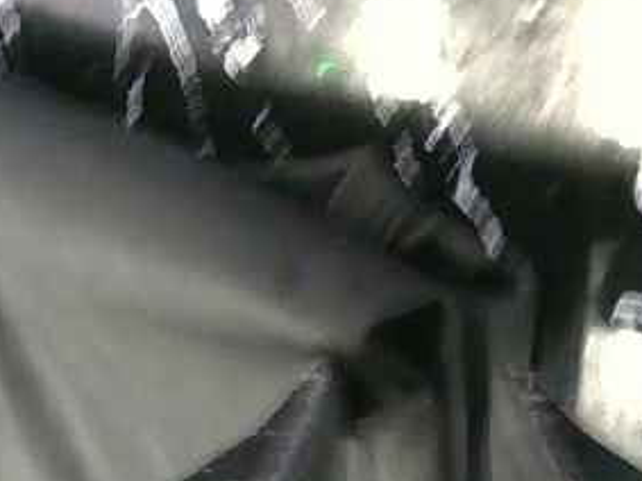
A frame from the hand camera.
Check whether point (237, 44) lies at a greater depth than point (463, 289).
Answer:
yes
Which of point (495, 71) and point (266, 150) is the camera farther from?
Answer:
Between point (495, 71) and point (266, 150), the one lying at greater depth is point (266, 150).
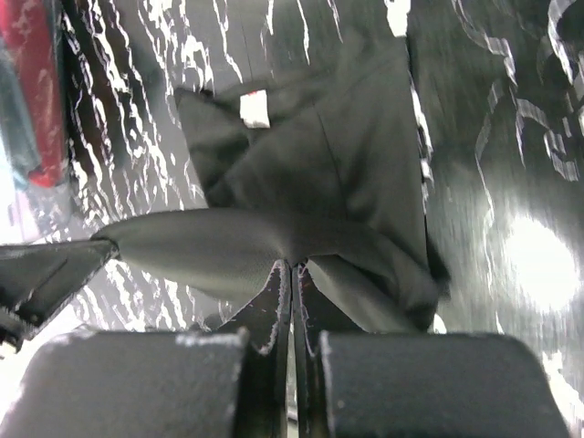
Check whether point (61, 218) lies at a greater depth than point (419, 125).
Answer:
yes
Which of point (289, 36) and point (496, 184) is the camera farther from?
Answer:
Between point (289, 36) and point (496, 184), the one lying at greater depth is point (289, 36).
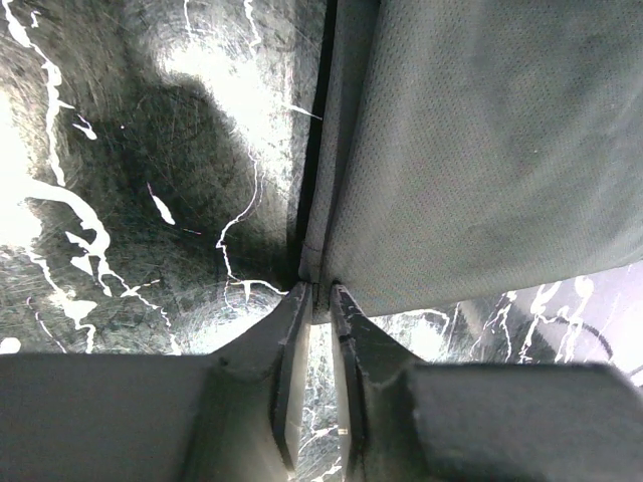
Check whether point (182, 224) lies at a greater depth than point (595, 351).
Answer:
no
Which of point (209, 98) and point (319, 291) is the camera farther from?
Answer:
Between point (209, 98) and point (319, 291), the one lying at greater depth is point (319, 291).
